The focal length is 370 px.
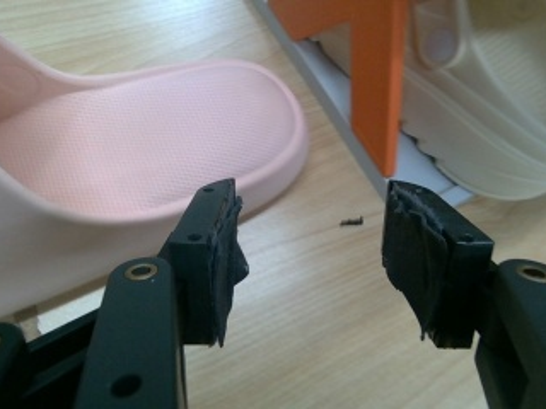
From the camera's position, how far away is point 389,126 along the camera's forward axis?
0.19 m

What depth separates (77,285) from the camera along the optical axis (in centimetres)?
16.7

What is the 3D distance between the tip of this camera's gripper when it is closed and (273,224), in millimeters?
88

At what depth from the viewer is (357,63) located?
19.3 cm

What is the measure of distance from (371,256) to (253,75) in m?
0.12

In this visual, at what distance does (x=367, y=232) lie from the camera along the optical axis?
0.678 feet

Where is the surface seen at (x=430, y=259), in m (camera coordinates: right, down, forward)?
(0.035, 0.012, 0.082)

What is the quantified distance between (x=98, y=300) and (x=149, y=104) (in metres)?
0.10

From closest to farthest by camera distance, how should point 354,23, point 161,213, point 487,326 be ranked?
point 487,326 → point 161,213 → point 354,23

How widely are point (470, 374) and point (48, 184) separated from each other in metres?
0.22

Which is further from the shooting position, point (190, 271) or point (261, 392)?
point (261, 392)

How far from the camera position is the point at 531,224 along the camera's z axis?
0.23 meters

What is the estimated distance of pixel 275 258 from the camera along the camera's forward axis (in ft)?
0.63

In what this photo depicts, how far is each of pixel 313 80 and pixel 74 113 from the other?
13.9cm

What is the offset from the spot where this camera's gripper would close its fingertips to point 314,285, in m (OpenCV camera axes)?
(0.011, 0.039, 0.077)

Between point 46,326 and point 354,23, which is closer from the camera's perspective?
point 46,326

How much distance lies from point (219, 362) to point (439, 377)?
0.356 ft

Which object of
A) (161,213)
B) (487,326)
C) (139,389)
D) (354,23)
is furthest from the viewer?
(354,23)

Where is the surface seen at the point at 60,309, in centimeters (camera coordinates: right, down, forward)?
(-9.4, 4.6, 16.3)

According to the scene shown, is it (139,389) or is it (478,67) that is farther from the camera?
(478,67)

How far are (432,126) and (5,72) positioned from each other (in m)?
0.21

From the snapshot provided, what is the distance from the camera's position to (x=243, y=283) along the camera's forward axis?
0.18 meters

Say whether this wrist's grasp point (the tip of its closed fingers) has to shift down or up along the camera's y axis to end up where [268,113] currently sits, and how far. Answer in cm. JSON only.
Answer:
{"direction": "up", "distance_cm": 4.9}

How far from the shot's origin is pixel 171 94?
0.19 meters

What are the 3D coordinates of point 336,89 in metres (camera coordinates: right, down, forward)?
(0.040, -0.072, 0.230)

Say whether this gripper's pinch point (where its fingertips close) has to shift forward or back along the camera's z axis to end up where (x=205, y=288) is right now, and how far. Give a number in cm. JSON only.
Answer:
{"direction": "back", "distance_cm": 3.3}

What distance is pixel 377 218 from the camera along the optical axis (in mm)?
212
